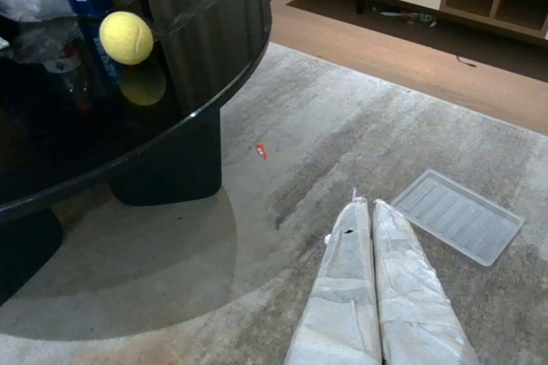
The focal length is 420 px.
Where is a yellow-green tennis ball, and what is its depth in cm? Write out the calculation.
Location: (125, 34)
Edge pixels: (109, 55), (143, 20)
Size in the image = sqrt((143 - 109)**2 + (55 - 20)**2) = 49 px
Actual size ~ 6.5 cm
Depth = focal length * actual size / size in the image = 420 * 6.5 / 49 = 55.7 cm
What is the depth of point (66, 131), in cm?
48.5
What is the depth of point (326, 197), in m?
1.017
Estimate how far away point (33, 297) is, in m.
0.829
